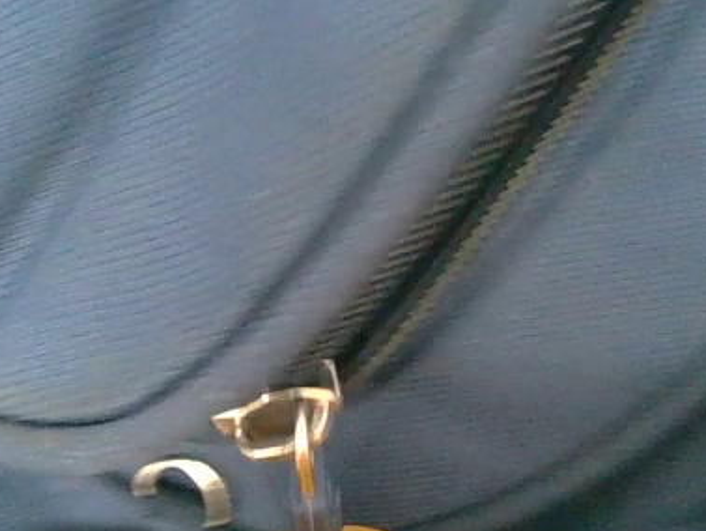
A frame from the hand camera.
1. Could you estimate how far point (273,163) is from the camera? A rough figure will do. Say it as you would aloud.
nine centimetres
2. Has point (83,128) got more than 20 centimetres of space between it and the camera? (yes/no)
no
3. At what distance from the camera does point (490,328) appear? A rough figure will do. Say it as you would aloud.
ten centimetres
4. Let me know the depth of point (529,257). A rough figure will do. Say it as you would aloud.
ten centimetres
